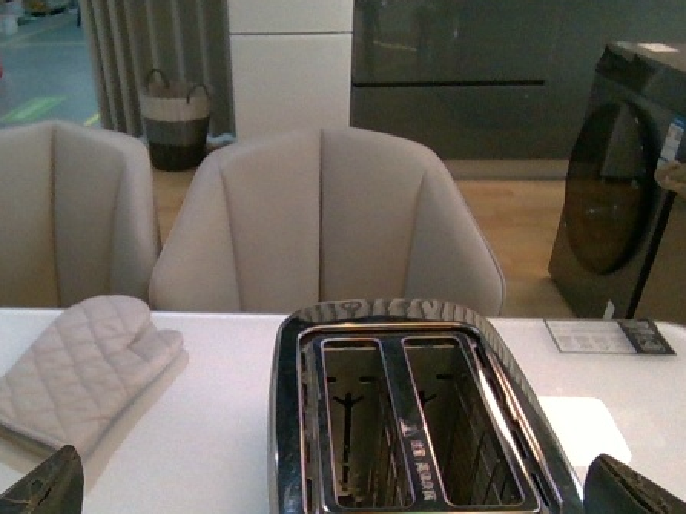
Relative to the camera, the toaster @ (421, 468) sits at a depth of 12 inches.
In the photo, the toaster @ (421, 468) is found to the right of the gripper.
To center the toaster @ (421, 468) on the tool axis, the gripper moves 2 inches to the right and 6 inches down.
